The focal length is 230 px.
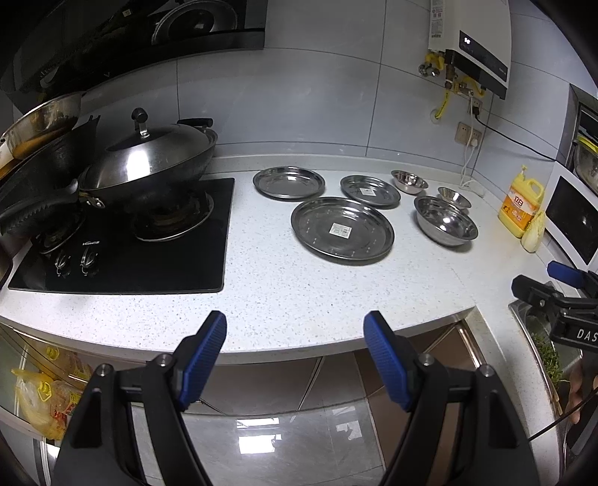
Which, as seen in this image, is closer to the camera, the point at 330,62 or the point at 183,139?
the point at 183,139

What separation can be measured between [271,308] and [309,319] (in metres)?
0.054

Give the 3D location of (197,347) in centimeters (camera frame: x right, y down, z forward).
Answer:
(-3.9, 3.8, 7.9)

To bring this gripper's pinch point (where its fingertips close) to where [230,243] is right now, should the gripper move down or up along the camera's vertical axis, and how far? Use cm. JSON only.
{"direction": "up", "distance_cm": 4.9}

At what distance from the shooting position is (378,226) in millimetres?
461

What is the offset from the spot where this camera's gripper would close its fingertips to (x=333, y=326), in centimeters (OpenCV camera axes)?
(5.0, 6.5, 16.0)

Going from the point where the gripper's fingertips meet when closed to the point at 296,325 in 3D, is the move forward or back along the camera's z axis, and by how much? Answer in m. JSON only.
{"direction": "forward", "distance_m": 0.158}

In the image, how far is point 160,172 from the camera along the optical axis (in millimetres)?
289

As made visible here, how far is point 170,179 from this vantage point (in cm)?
31.4

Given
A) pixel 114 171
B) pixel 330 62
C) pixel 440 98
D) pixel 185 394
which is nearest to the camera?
pixel 185 394

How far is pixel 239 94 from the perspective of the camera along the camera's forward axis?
508 mm

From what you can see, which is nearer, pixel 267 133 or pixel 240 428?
pixel 267 133

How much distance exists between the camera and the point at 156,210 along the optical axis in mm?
402

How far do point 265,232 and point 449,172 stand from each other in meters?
0.807

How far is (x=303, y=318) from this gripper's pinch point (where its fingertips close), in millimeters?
176

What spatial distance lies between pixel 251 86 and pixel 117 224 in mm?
495

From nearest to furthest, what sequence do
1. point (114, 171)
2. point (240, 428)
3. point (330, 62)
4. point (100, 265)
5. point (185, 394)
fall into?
point (185, 394), point (114, 171), point (100, 265), point (330, 62), point (240, 428)

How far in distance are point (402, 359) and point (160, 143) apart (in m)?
0.420

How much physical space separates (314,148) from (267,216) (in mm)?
323

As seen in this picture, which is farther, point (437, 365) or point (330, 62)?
point (330, 62)

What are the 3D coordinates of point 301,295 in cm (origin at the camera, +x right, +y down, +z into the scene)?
(0.6, 6.3, 32.7)

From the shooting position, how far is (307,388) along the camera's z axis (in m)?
0.513

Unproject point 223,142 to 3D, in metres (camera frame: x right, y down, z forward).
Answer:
(-0.214, -0.318, 0.596)

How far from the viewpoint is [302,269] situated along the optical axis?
1.201ft

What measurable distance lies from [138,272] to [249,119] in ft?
1.622

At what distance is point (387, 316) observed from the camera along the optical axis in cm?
30.5

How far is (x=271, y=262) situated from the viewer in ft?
1.230
